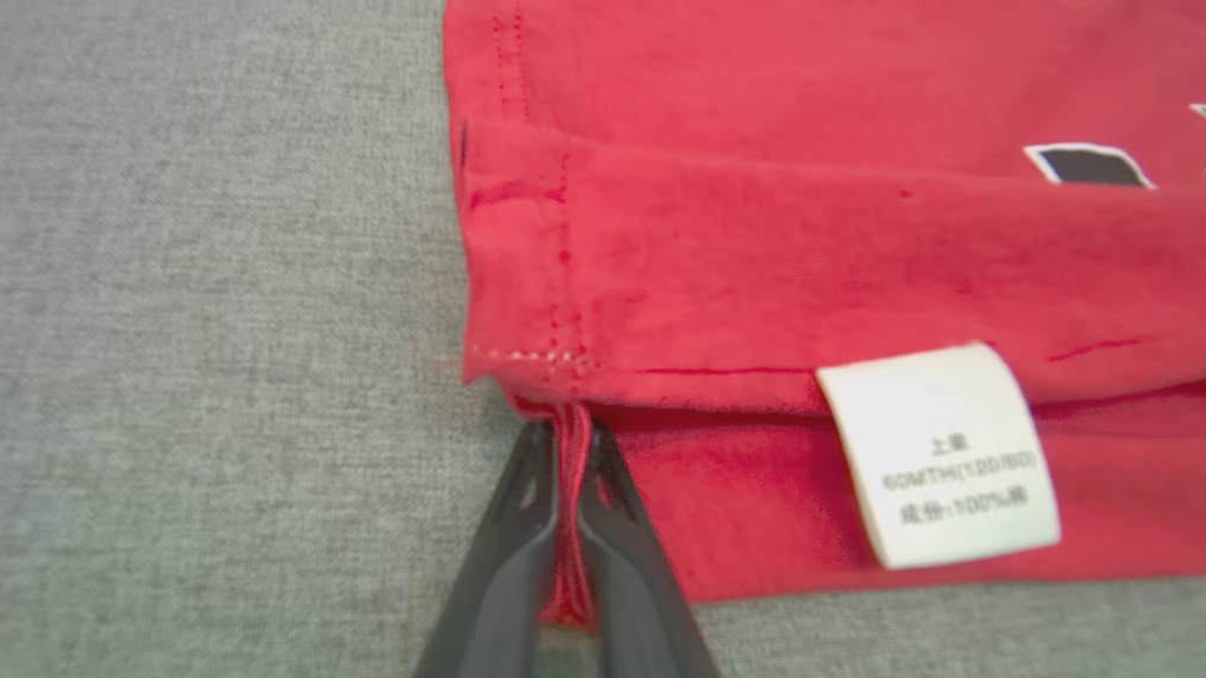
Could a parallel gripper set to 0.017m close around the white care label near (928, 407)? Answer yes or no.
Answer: No.
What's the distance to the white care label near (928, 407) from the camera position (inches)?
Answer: About 3.4in from the camera.
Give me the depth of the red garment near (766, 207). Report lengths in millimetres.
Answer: About 103mm from the camera.
